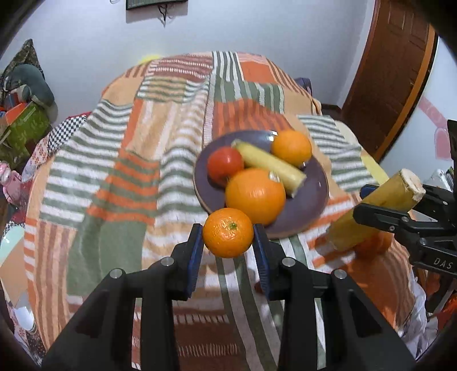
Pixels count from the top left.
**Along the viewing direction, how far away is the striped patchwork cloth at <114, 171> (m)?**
approximately 0.204 meters

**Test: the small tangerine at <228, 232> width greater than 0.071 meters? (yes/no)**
no

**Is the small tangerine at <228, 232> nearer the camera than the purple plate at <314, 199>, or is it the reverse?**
the small tangerine

